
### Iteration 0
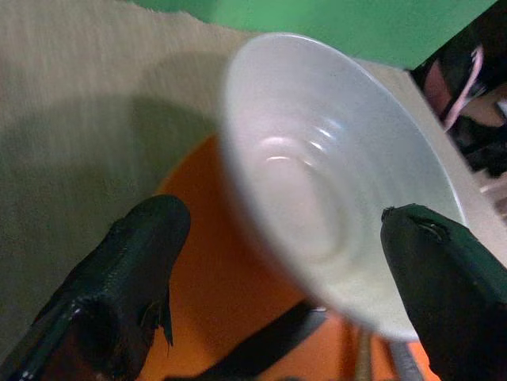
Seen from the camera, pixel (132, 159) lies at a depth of 17.0 cm.
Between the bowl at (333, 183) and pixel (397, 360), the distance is 11.1 cm.
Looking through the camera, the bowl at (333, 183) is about 20.2 cm away.
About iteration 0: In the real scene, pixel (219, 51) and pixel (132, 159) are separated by 12.3 cm, point to point.
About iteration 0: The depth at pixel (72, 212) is 14.3 cm.

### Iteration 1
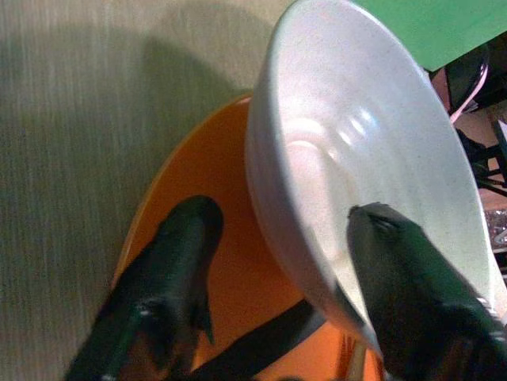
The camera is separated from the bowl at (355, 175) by 19.3 cm.
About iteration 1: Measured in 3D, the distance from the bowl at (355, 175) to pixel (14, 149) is 16.4 cm.

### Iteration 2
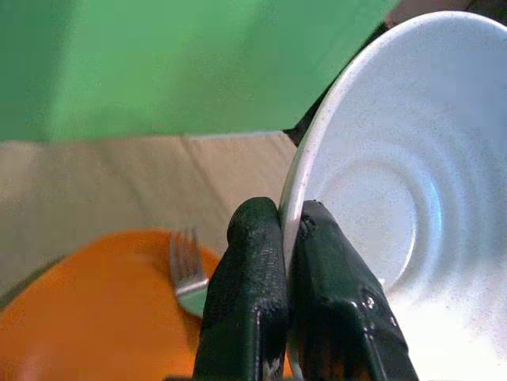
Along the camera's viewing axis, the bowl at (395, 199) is 14.5 cm out.
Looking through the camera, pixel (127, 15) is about 20.9 cm away.
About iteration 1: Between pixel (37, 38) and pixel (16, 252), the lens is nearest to pixel (16, 252).
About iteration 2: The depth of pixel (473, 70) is 12.6 cm.
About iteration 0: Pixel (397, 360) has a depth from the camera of 19.1 cm.
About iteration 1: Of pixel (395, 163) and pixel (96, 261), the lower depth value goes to pixel (96, 261).
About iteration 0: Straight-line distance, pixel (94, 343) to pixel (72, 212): 9.9 cm.
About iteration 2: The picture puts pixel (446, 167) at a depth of 14.8 cm.
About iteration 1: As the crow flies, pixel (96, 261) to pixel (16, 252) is 2.4 cm.
